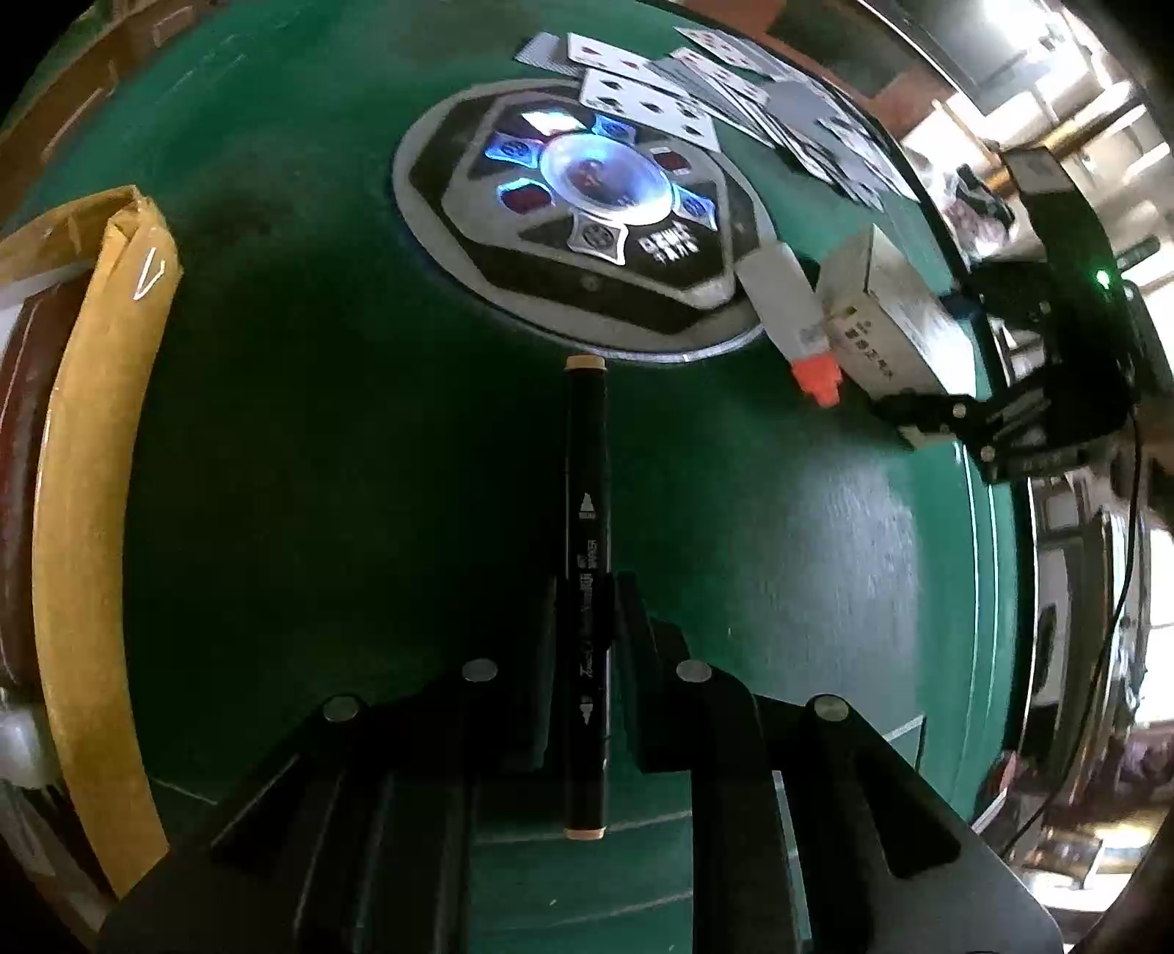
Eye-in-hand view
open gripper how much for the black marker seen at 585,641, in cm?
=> 1.1 centimeters.
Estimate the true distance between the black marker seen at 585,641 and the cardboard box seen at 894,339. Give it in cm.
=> 17.9 centimeters.
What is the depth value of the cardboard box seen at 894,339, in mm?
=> 159 millimeters.
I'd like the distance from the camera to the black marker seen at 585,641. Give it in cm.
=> 10.8 centimeters.
